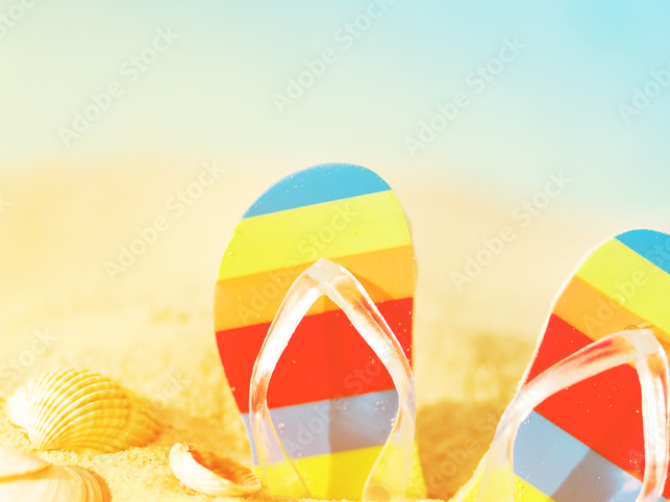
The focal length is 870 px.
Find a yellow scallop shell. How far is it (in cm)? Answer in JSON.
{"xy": [80, 412], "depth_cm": 12.7}
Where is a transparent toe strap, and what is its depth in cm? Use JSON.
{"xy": [383, 349], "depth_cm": 11.9}
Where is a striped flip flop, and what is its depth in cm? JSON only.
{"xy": [324, 335], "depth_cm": 13.4}
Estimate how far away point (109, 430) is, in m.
0.128
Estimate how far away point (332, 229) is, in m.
0.131
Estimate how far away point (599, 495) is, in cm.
12.4
